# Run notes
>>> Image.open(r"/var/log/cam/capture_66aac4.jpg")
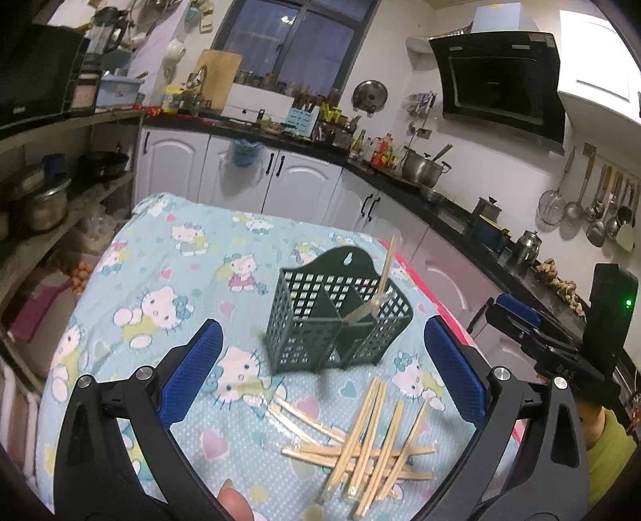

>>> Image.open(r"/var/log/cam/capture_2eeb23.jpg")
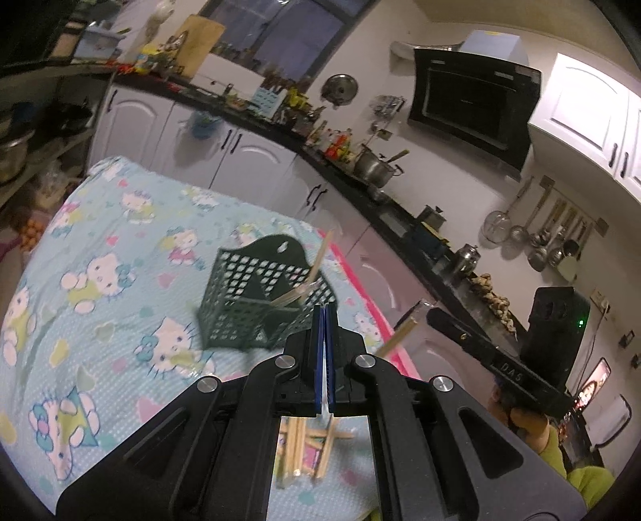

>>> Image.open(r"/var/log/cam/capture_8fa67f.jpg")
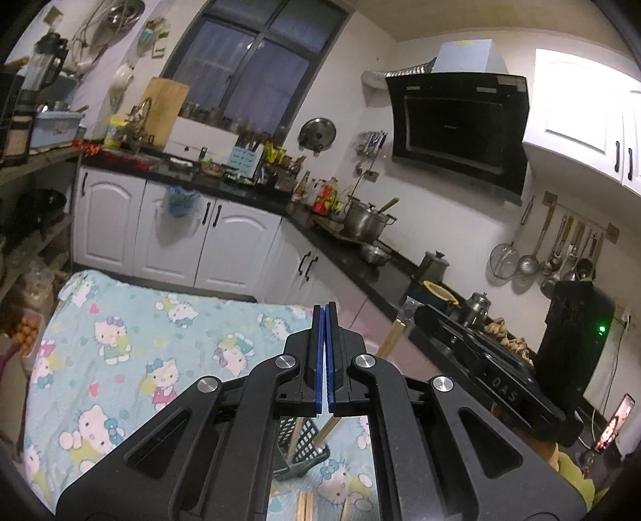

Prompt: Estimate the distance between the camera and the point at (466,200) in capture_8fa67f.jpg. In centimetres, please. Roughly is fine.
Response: 110

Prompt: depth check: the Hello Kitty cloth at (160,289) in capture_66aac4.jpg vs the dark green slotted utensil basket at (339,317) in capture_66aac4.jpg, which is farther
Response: Hello Kitty cloth

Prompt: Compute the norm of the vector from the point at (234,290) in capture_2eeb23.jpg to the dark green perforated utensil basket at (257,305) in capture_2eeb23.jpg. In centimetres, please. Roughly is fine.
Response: 8

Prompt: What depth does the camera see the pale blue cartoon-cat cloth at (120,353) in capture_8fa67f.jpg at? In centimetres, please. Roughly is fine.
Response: 33

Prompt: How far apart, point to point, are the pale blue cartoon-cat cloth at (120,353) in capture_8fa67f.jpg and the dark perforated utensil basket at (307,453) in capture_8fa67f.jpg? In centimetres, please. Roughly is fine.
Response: 38

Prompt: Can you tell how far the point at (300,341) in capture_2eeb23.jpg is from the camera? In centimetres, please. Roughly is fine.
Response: 9

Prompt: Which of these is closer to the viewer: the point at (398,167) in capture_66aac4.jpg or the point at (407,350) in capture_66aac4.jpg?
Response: point at (407,350) in capture_66aac4.jpg

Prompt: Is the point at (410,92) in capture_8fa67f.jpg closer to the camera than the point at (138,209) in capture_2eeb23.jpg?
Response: no

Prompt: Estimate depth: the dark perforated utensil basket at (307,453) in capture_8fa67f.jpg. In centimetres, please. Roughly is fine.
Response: 27

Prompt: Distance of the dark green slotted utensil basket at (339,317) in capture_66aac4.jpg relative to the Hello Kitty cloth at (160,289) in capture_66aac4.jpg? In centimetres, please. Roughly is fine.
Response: 28

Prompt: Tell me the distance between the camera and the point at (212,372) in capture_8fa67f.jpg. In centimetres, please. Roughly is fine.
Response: 42

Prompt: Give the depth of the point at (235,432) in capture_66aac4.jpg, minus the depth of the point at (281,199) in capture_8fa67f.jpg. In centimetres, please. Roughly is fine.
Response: -149

